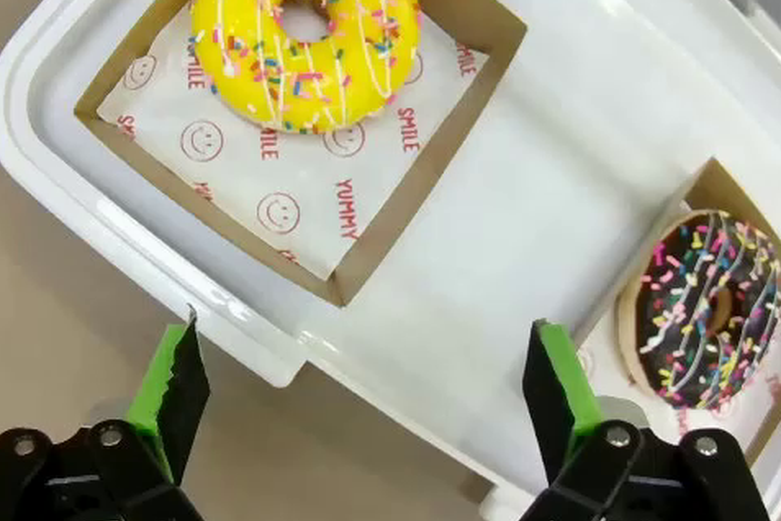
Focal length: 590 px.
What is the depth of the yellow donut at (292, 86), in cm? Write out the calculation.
True span ≈ 9.0 cm
Edges: (192, 24), (418, 24)
Span in the image = 418 − 192 = 226 px
Distance from the camera = focal length × true span / span in the image = 590 × 9.0 / 226 = 23.5 cm
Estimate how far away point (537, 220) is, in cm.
25.8
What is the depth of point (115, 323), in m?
0.233
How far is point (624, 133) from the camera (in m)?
0.272
